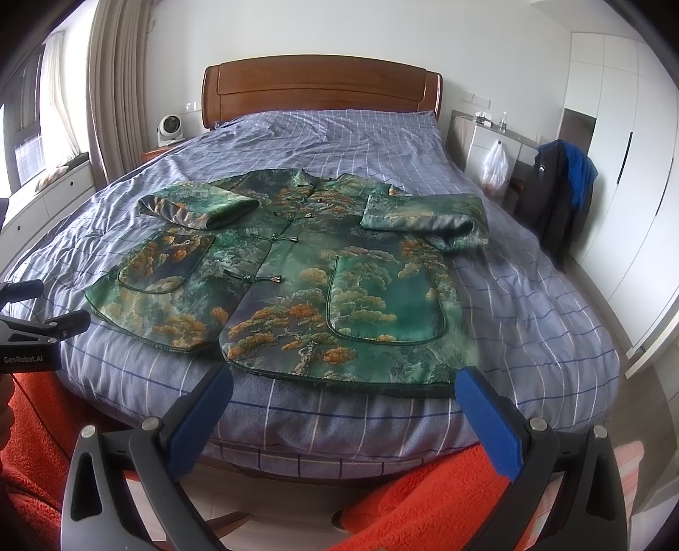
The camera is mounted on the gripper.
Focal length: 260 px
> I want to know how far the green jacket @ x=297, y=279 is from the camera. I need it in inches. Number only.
13.6
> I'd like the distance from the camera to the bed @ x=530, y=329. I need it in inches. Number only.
13.8
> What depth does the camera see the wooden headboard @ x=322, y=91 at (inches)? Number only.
58.6
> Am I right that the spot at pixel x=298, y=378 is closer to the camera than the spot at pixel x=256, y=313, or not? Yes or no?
Yes
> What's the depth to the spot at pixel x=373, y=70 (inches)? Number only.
54.7
